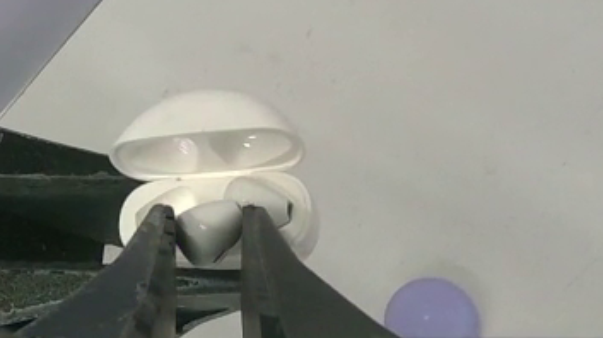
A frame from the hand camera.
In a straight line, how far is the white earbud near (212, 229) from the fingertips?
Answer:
0.4 centimeters
